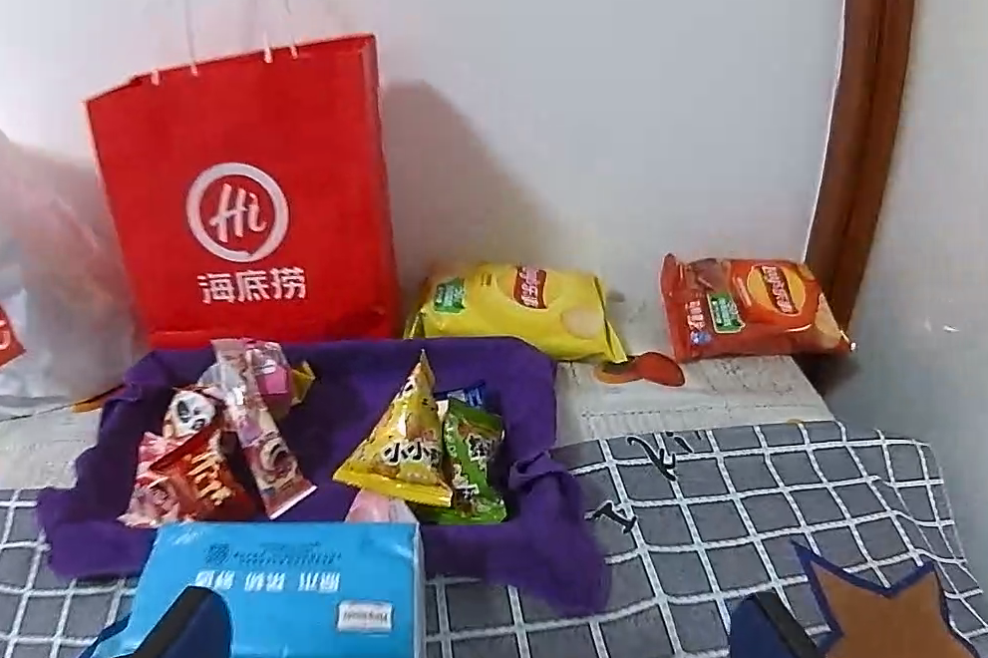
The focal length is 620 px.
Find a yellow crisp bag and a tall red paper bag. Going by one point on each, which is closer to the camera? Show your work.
Yellow crisp bag: at (548, 308), depth ~ 53.0 cm
Tall red paper bag: at (244, 173), depth ~ 40.6 cm
Comparison: 40.6 < 53.0
Closer: tall red paper bag
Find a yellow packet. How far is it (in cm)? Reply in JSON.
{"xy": [399, 457], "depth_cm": 35.7}
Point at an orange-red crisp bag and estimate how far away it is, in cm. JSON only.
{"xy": [726, 308], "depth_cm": 53.6}
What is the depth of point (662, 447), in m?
0.44
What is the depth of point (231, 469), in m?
0.39
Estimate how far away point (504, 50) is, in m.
0.47
